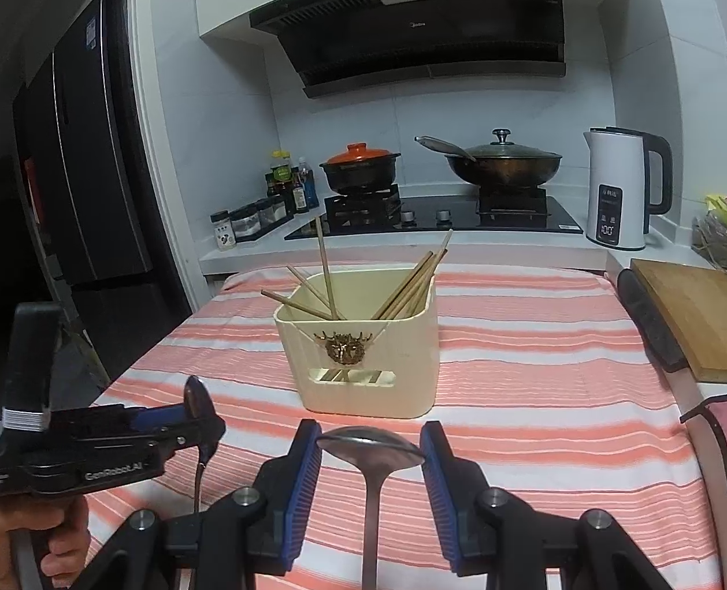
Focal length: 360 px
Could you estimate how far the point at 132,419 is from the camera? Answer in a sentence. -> In camera coordinates, the point at 132,419 has a depth of 8.2 inches.
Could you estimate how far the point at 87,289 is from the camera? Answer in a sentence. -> In camera coordinates, the point at 87,289 has a depth of 47.5 inches.
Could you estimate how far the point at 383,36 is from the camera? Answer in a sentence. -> In camera coordinates, the point at 383,36 has a depth of 35.4 inches.
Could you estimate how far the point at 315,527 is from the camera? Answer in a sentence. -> In camera coordinates, the point at 315,527 has a depth of 10.2 inches.
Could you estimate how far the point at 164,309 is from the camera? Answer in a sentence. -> In camera coordinates, the point at 164,309 has a depth of 40.1 inches.
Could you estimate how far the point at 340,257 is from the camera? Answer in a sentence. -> In camera coordinates, the point at 340,257 has a depth of 31.5 inches.
